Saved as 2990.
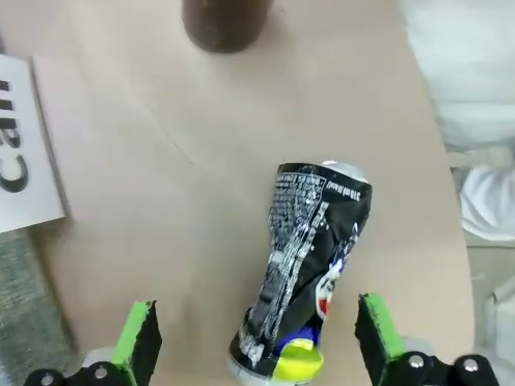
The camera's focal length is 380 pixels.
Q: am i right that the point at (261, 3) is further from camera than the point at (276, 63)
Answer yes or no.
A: No
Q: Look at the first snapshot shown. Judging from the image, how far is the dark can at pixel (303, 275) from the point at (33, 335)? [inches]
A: That's roughly 6.0in.
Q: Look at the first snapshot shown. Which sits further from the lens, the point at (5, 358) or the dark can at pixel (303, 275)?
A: My answer is the dark can at pixel (303, 275).
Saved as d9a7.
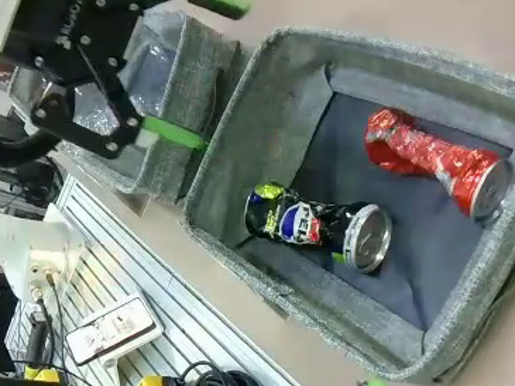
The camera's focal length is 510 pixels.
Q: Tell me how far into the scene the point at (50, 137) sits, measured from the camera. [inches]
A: It's 12.5in away.
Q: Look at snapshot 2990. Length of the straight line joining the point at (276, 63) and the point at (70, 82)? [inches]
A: I get 5.4in.
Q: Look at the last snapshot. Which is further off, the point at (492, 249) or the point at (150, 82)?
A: That would be the point at (150, 82).
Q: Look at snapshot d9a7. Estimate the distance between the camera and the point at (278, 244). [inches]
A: Maybe 19.8in.
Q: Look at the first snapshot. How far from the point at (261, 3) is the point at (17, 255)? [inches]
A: Roughly 7.4in in a straight line.
